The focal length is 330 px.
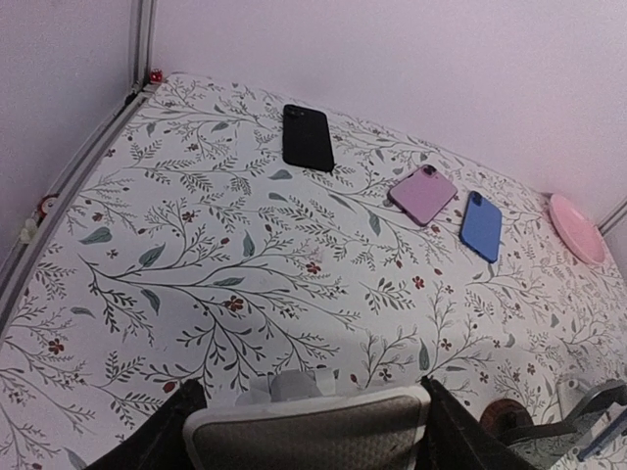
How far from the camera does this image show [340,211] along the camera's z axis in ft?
1.321

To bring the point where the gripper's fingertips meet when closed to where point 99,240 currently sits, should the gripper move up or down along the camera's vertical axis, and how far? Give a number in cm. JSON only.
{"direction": "up", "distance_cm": 4.2}

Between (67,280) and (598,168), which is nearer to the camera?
(67,280)

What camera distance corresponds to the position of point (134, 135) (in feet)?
1.236

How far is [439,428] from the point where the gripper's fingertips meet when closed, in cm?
4.0

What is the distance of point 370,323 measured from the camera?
31.6 cm

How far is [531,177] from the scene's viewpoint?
636mm

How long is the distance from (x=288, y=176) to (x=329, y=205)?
63mm

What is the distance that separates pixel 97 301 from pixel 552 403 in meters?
0.523

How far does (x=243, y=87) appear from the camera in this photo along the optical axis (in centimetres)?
52.2

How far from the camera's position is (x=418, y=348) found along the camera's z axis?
0.314m

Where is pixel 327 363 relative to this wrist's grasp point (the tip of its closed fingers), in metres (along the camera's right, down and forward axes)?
(0.015, 0.065, 0.183)

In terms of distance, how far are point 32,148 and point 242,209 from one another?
261 millimetres

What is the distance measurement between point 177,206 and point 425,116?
0.450 metres

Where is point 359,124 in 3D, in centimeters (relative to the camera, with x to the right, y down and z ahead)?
(8.4, -18.1, 55.3)

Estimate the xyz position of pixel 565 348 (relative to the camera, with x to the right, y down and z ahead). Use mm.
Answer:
(383, 177, 378)

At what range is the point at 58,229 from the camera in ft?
0.876

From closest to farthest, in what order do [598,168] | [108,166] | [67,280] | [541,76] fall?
1. [67,280]
2. [108,166]
3. [541,76]
4. [598,168]

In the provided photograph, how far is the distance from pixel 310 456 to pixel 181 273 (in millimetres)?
247

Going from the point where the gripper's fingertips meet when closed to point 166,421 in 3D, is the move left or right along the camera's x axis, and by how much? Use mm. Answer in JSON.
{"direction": "left", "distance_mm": 35}

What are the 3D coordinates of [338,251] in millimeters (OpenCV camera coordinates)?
(31, 23, 362)

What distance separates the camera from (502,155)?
601 millimetres

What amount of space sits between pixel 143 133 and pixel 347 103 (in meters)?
0.339

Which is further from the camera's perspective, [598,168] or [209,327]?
[598,168]

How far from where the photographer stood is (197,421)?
6.5 centimetres

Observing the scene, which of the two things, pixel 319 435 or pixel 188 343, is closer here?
pixel 319 435

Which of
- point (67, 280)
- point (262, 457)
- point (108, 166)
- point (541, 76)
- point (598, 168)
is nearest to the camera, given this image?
point (262, 457)
